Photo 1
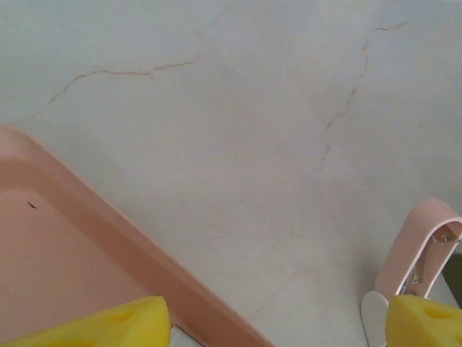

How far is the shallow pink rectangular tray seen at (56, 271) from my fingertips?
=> 4.6 inches
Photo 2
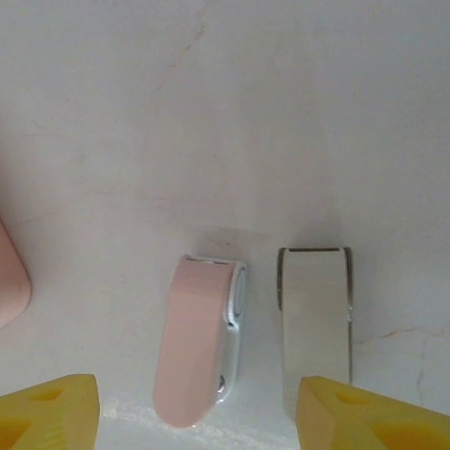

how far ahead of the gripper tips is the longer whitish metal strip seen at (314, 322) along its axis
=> 1.7 inches
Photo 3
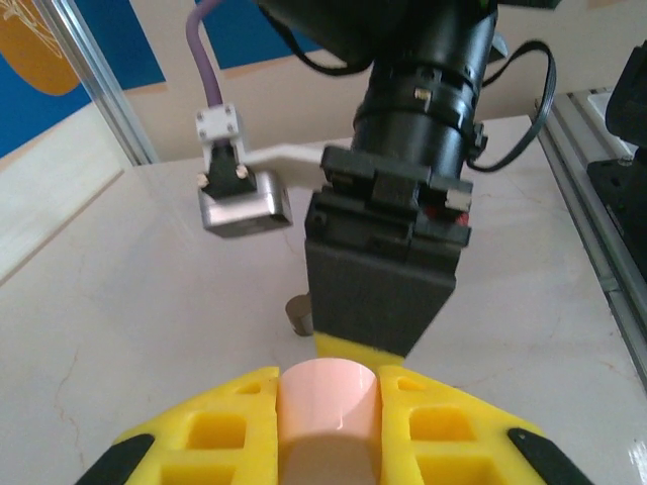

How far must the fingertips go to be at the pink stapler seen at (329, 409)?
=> 0.9 inches
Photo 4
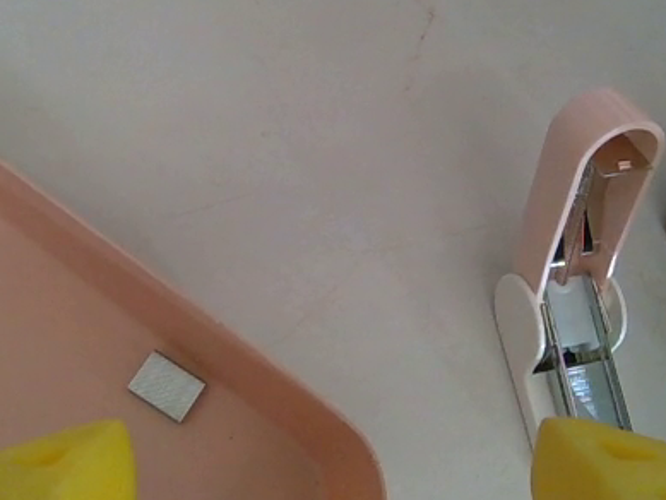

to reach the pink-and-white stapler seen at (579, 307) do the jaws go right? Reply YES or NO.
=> YES
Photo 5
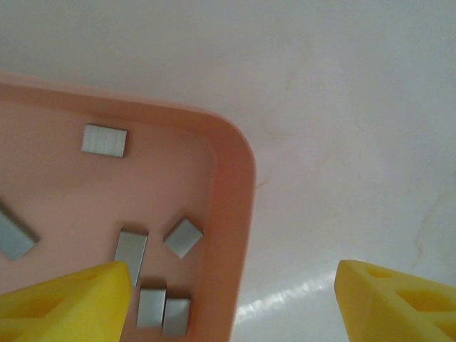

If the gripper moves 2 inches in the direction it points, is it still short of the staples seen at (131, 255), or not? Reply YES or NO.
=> NO
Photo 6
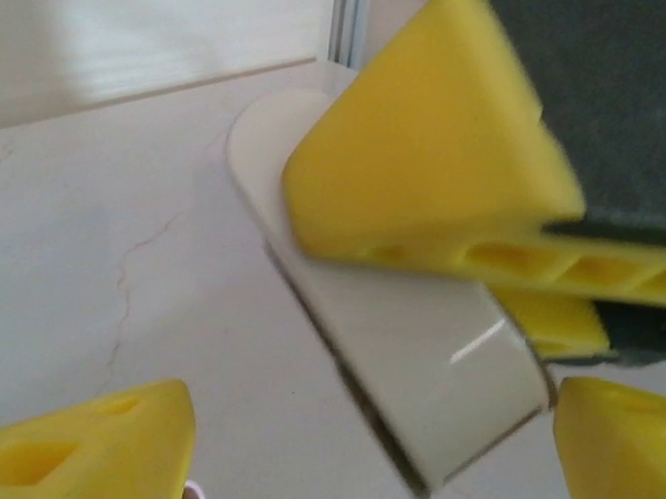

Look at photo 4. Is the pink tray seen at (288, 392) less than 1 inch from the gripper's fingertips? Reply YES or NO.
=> NO
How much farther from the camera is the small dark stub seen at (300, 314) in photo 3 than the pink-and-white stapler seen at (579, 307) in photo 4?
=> 5.9 inches
